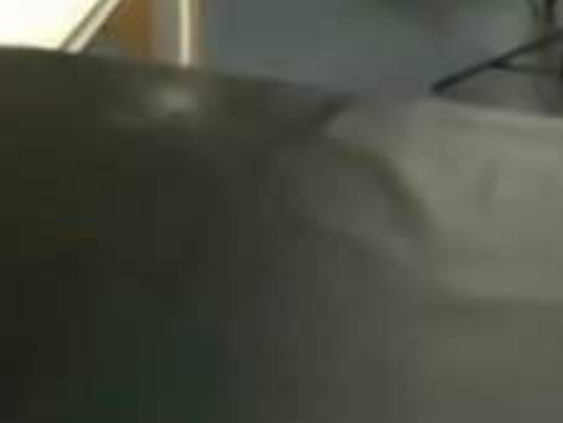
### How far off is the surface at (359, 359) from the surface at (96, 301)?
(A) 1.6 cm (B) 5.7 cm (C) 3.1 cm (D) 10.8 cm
(D) 10.8 cm

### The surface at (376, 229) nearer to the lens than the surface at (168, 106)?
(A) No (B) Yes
(B) Yes

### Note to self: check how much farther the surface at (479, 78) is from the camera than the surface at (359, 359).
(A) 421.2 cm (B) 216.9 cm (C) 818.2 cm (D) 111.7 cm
(B) 216.9 cm

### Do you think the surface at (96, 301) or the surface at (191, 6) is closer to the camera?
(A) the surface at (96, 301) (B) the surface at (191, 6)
(A) the surface at (96, 301)

